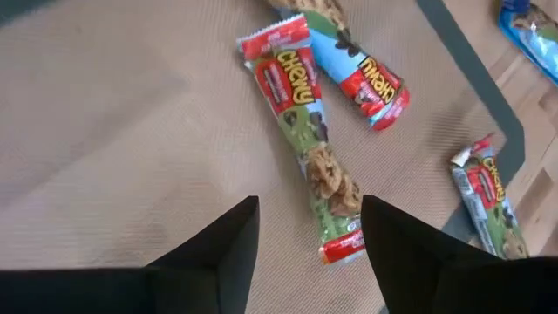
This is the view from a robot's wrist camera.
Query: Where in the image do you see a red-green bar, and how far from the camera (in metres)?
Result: (x=311, y=139), 0.148 m
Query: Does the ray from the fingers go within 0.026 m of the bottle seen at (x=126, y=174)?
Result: Not found
